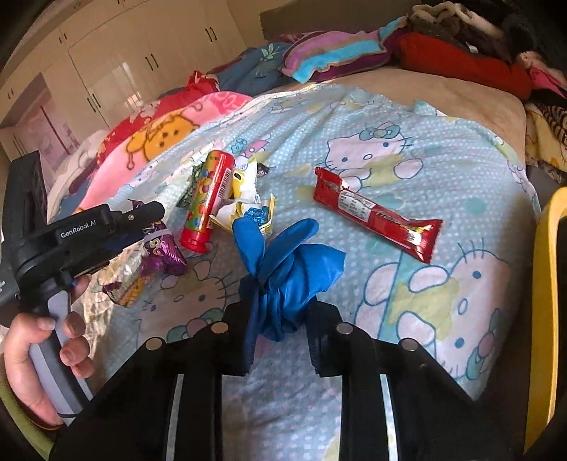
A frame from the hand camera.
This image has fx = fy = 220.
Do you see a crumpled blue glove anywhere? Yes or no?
Yes.
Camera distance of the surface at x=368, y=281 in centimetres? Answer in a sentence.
The z-distance from the camera to the surface at x=368, y=281 is 12.0 cm.
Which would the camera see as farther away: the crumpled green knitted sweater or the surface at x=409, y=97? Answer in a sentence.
I can't tell, because I don't see any crumpled green knitted sweater.
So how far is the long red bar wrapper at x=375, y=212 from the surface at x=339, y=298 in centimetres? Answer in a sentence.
The Euclidean distance from the long red bar wrapper at x=375, y=212 to the surface at x=339, y=298 measures 5.9 cm.
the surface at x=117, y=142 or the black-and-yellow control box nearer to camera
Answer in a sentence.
I can't tell, because I don't see any black-and-yellow control box.
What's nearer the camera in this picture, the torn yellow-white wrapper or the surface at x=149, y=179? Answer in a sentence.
Comparing how far the torn yellow-white wrapper and the surface at x=149, y=179 are from the camera, the nearer is the torn yellow-white wrapper.
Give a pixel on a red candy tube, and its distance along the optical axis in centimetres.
x=207, y=202, 18.0 cm
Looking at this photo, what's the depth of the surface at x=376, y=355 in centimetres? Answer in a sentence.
The surface at x=376, y=355 sits 6.1 cm from the camera.
